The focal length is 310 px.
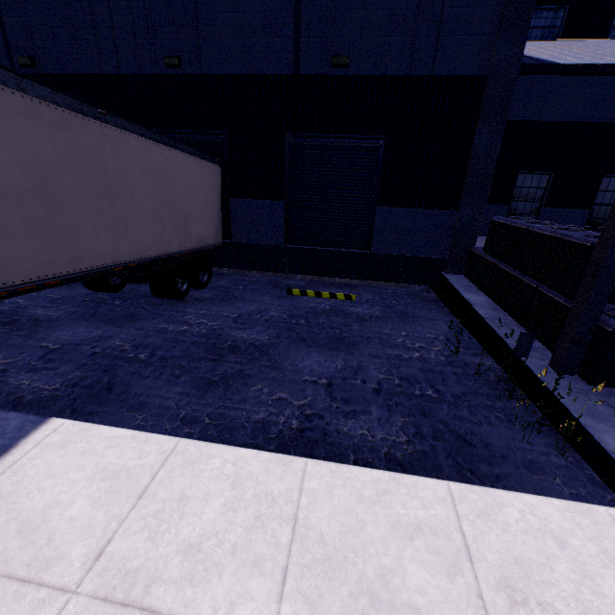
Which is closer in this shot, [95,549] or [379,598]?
[379,598]

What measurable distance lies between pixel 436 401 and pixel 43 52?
1493 centimetres

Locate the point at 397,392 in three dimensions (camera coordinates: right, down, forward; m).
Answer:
(1.43, 1.35, 4.88)

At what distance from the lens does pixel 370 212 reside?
10.2 meters

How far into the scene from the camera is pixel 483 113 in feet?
27.7

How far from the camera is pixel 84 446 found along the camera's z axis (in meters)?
2.88

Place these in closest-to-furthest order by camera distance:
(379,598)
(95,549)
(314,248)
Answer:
(379,598)
(95,549)
(314,248)

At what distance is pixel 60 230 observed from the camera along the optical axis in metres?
4.80

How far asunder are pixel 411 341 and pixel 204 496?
540 centimetres

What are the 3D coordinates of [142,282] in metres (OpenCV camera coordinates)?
(-5.31, -0.79, 9.91)

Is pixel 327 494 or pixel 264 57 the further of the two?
pixel 264 57

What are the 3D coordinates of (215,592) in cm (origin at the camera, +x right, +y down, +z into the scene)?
(-57, 177, 191)

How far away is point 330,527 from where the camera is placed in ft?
7.57

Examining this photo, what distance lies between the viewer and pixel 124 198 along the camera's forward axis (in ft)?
19.9

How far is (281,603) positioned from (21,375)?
5.21 m

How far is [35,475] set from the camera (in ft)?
8.50

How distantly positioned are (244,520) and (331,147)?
9.99 metres

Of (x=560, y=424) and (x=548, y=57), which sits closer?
(x=560, y=424)

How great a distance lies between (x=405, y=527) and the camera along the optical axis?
91.8 inches

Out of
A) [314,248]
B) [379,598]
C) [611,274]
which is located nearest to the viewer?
[379,598]

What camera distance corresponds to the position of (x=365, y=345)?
255 inches

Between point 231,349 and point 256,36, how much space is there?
8950mm

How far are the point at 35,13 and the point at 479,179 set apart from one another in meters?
14.4
